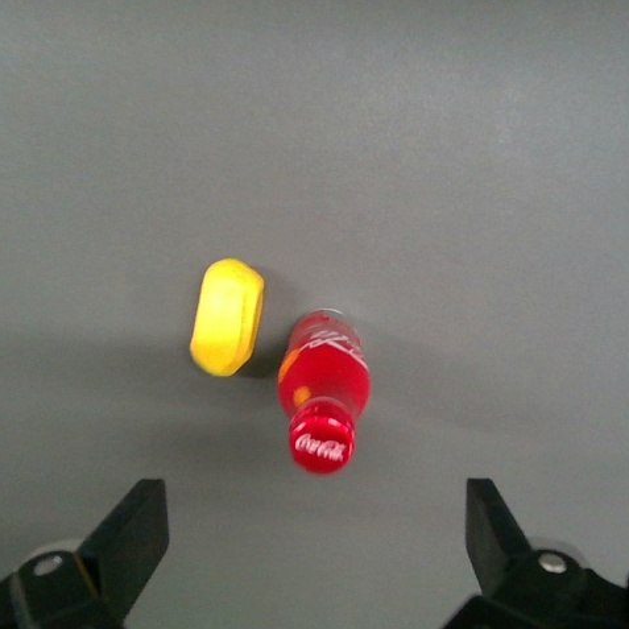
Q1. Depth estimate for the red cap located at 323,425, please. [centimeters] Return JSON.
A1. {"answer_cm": 18.6}

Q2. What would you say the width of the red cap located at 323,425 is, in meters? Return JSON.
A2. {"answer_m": 0.024}

